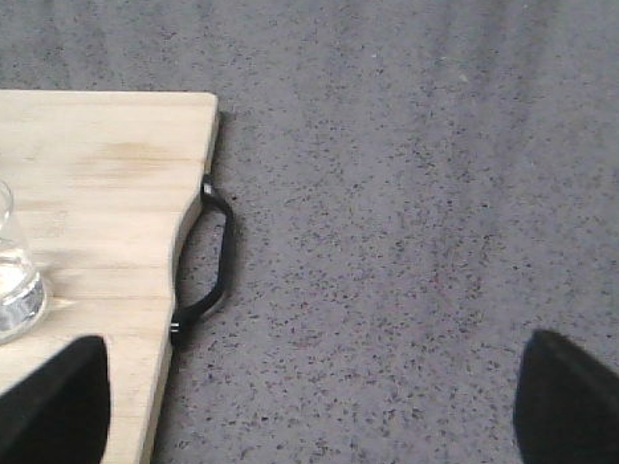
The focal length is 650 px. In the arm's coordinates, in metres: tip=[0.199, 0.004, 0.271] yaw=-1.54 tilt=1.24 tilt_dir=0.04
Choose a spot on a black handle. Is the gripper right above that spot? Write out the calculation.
Black handle: pixel (184, 316)
Where the gripper would land: below the picture
Offset right in the picture ≈ -0.070 m
Offset up in the picture ≈ 0.132 m
Picture right, in the arm's axes = (cos(yaw), sin(yaw)) = (cos(-1.54), sin(-1.54)) = (0.031, -1.000)
Picture up, in the arm's axes = (-sin(yaw), cos(yaw)) = (1.000, 0.031)
Move = offset right × picture right + offset up × picture up = -0.070 × (0.031, -1.000) + 0.132 × (1.000, 0.031) = (0.130, 0.074) m
Goal = tip + move = (0.199, 0.004) + (0.130, 0.074) = (0.329, 0.078) m
Length of the move = √(0.130² + 0.074²) = 0.150 m
Lined up (within 0.02 m)? 0.150 ≥ 0.02, so no
